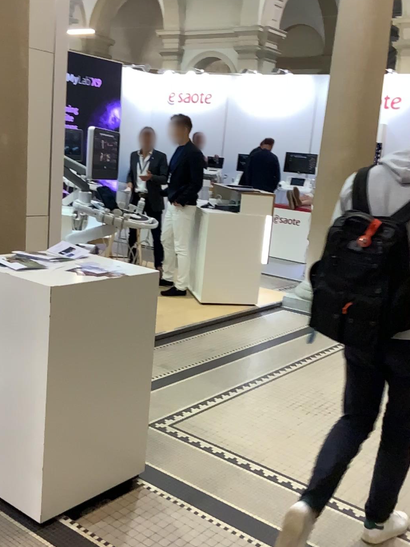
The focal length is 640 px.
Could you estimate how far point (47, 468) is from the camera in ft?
8.25

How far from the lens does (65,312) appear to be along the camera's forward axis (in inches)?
96.1

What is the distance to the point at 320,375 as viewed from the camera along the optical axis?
4.52 meters

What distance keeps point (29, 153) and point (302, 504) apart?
2608 millimetres

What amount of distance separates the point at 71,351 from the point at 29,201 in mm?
1732

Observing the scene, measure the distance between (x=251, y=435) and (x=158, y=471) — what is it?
0.69 m

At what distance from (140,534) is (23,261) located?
123cm

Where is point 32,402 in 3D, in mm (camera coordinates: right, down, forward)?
(-668, 500, 2474)

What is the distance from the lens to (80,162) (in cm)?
462

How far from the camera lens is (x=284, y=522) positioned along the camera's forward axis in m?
2.29

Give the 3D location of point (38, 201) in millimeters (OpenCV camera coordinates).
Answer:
(-1042, -450, 4011)

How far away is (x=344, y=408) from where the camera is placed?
250 cm

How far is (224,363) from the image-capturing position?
182 inches

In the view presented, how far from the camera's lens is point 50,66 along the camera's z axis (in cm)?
395

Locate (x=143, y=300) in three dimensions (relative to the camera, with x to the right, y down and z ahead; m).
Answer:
(-0.27, 0.12, 2.79)

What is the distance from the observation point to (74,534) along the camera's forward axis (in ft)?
8.25
